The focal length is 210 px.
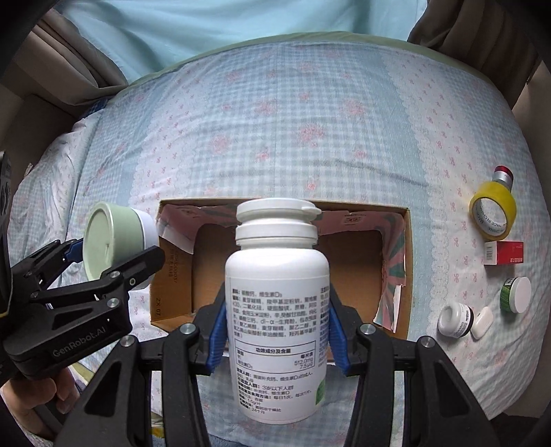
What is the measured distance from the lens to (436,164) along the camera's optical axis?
0.276 metres

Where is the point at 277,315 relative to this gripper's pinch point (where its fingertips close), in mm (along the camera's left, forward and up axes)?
(0, -56, 7)

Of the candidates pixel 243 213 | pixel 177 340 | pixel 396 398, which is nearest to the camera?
pixel 177 340

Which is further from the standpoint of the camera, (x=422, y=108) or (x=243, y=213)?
(x=422, y=108)

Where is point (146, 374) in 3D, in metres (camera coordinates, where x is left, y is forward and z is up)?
(0.052, 0.059, -0.056)

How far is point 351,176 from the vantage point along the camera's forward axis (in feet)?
1.006

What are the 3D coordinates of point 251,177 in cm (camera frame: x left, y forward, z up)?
(4.0, 33.8, 9.6)

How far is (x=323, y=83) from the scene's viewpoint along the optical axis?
341mm

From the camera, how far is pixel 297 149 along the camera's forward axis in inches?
13.00

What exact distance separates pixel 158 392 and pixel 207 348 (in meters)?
0.436

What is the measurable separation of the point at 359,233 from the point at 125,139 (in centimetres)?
62.4

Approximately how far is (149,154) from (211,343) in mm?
488

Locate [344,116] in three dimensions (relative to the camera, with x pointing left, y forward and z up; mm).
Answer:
(-123, 322, 214)

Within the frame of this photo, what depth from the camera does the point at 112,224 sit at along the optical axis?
0.361 feet

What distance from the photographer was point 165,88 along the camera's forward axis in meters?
0.437

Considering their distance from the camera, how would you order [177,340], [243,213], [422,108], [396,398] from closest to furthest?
1. [177,340]
2. [243,213]
3. [396,398]
4. [422,108]

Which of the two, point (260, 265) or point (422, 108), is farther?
point (422, 108)

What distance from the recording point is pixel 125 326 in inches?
3.02

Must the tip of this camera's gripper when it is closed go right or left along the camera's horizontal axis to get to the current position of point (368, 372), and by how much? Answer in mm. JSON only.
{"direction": "right", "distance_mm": 29}

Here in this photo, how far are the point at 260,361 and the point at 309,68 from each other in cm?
50.8

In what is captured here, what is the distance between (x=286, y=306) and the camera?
0.073 m

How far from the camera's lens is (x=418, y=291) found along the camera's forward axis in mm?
263

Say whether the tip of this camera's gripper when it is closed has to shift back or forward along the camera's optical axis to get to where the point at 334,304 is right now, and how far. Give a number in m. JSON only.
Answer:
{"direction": "back", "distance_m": 0.034}

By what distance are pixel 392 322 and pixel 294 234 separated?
19.5 cm

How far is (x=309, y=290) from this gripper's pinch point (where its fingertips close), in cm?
5.5

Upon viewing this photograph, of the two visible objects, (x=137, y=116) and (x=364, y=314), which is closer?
(x=364, y=314)

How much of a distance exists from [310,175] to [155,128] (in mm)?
405
